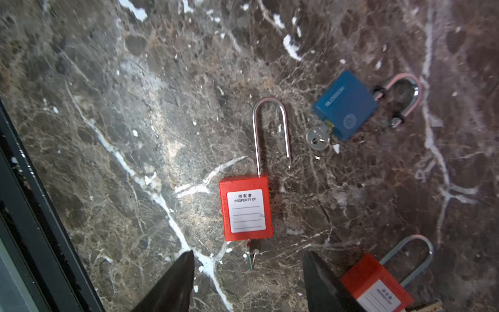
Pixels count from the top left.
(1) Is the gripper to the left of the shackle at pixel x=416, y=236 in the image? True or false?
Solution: true
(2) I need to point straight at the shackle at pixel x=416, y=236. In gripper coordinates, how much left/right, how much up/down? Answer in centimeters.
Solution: Shift 14.0cm to the right and 2.9cm down.
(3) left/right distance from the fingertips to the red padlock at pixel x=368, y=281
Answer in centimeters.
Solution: About 9.8cm to the right, I think.
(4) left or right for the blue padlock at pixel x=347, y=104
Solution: The answer is right.
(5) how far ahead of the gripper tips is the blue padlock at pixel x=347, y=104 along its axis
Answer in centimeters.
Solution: Roughly 7.4cm ahead of the tips.
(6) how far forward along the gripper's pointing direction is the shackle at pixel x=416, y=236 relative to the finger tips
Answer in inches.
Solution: About 1.5in along the axis.
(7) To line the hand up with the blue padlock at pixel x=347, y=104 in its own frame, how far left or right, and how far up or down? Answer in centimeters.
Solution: Shift 7.7cm to the right and 6.3cm up.
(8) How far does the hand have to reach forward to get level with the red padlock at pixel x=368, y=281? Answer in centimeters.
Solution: About 2.3cm.
